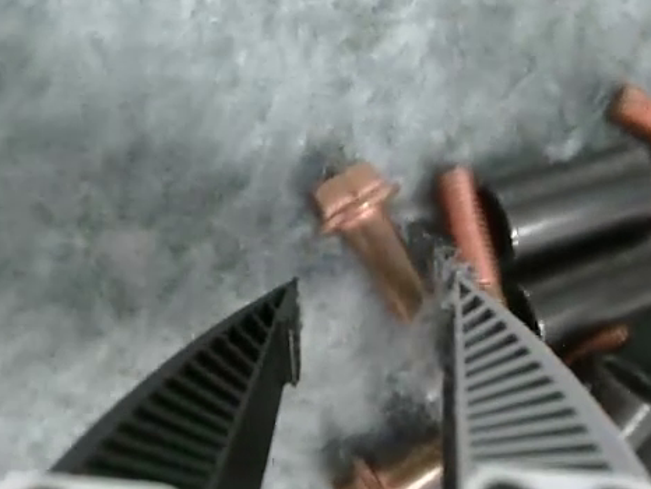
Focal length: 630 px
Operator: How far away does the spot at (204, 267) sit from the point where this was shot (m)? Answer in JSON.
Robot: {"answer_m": 0.145}
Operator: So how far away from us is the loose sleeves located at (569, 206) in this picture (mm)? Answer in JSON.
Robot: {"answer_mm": 143}
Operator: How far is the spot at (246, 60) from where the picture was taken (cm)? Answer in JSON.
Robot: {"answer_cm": 14.7}
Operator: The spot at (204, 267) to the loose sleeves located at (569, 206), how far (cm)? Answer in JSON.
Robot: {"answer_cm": 8.4}
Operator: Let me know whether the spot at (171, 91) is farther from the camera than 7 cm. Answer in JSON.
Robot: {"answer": true}
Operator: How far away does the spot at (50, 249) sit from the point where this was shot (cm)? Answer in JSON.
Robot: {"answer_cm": 14.1}
